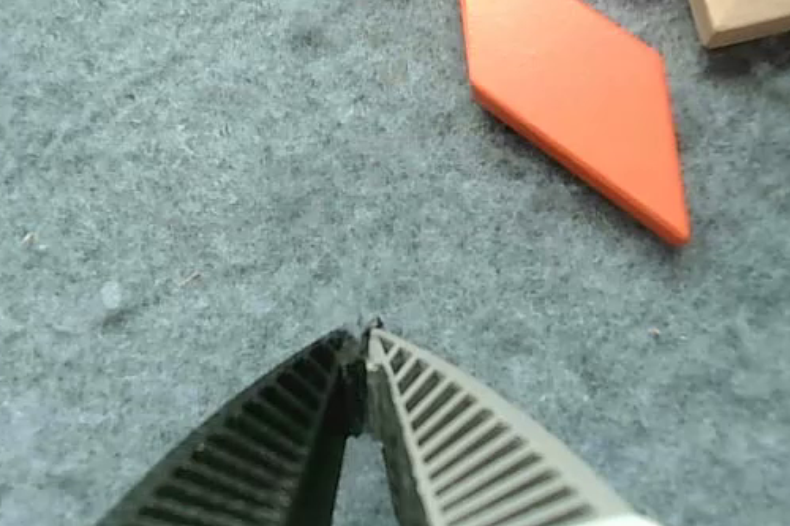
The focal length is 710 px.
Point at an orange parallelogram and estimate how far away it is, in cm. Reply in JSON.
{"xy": [572, 78], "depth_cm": 13.0}
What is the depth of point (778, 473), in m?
0.126
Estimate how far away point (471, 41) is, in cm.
13.4
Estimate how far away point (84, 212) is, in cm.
15.5
